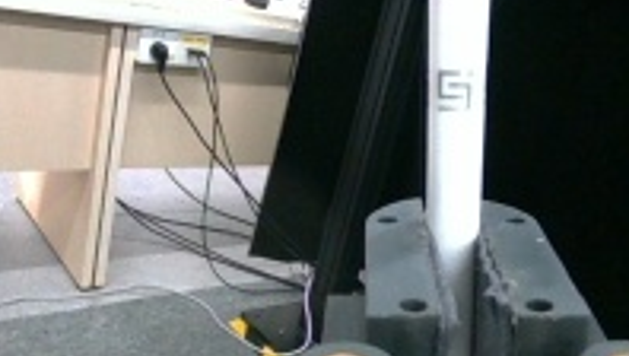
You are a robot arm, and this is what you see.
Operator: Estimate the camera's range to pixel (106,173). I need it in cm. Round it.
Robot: 169 centimetres
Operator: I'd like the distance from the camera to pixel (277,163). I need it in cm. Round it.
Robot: 161 centimetres
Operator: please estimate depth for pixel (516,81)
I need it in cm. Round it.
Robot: 135 centimetres
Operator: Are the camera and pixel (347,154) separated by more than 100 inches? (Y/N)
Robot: N
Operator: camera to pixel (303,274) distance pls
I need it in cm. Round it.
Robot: 206 centimetres
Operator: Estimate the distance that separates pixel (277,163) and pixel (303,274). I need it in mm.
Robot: 552 millimetres
